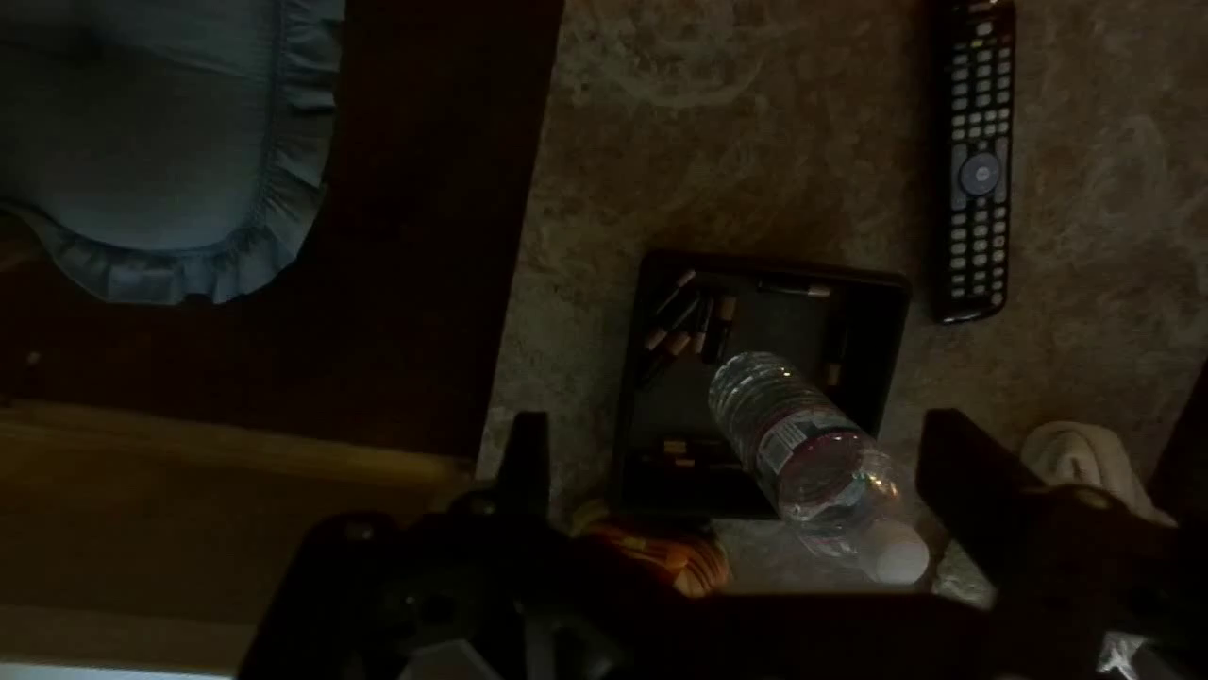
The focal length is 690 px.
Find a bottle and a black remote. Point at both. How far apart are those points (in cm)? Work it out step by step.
Bottle: pixel (832, 483), depth ≈ 32.5 cm
Black remote: pixel (975, 59), depth ≈ 40.8 cm
Gap across the image ≈ 25.8 cm
Depth gap = 40.8 - 32.5 = 8.3 cm
Total distance = √(gap across the image² + depth gap²) = √(25.8² + 8.3²) = 27.1 cm
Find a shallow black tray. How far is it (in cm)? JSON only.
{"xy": [786, 322], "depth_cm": 46.3}
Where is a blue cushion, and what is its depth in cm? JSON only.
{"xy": [170, 105], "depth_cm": 46.4}
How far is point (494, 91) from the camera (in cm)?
87.2
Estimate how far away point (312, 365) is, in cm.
94.4
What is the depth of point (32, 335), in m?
0.890
